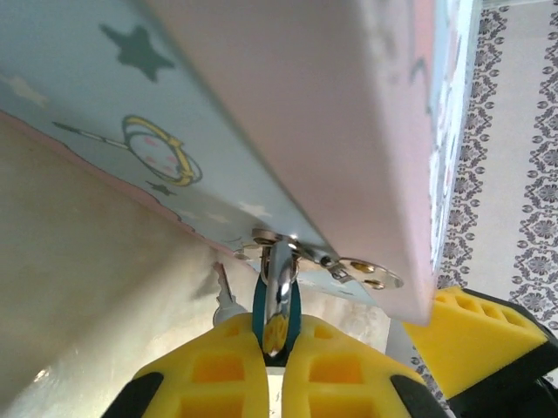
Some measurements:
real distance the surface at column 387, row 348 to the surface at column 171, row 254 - 62.4 cm
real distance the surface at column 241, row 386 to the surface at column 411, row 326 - 12.7 cm
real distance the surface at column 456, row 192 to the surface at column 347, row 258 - 62.2 cm
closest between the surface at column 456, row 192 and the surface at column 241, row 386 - The surface at column 241, row 386
